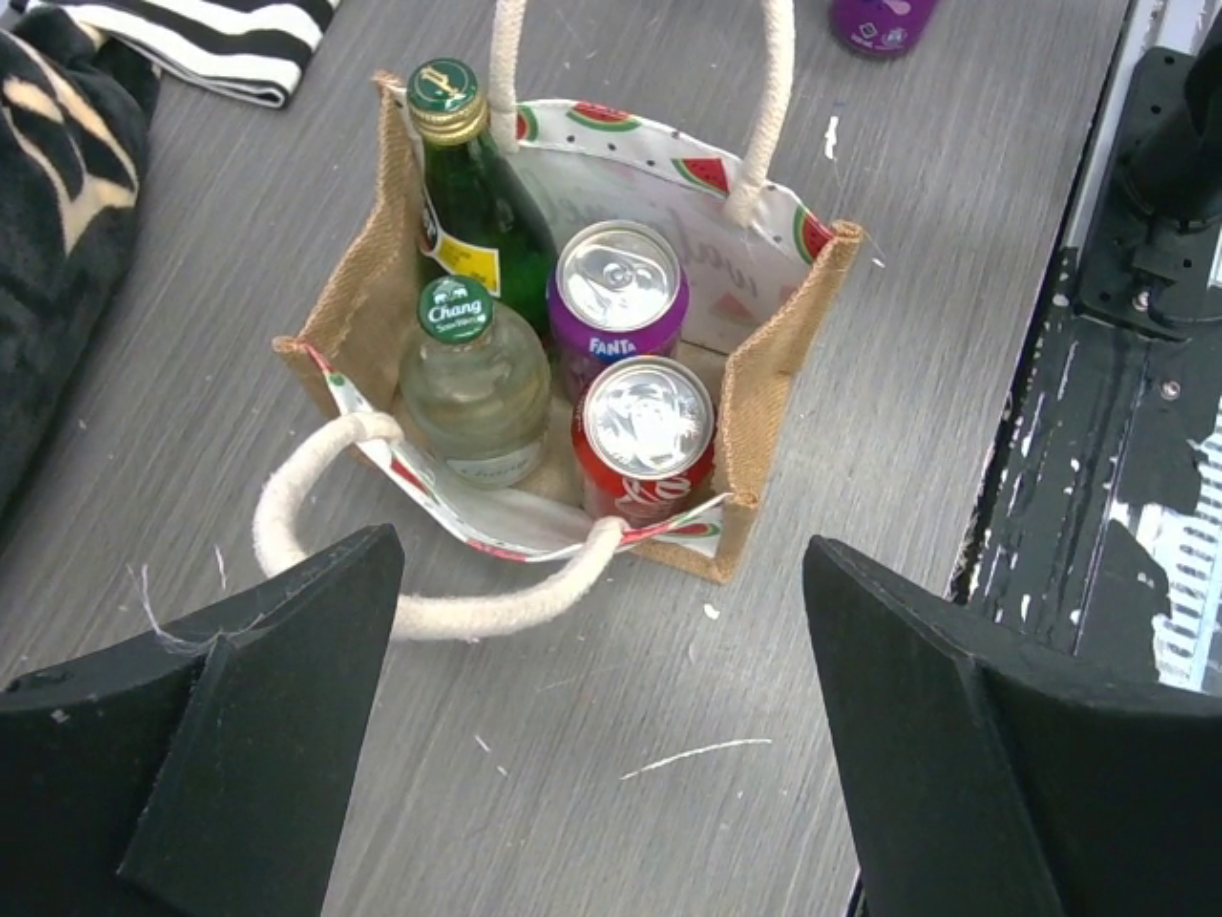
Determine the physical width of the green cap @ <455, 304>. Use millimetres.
25 mm
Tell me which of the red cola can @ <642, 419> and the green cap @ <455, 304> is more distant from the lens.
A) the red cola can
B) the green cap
A
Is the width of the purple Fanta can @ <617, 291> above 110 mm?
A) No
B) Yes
A
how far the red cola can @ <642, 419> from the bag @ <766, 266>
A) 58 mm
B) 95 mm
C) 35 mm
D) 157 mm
B
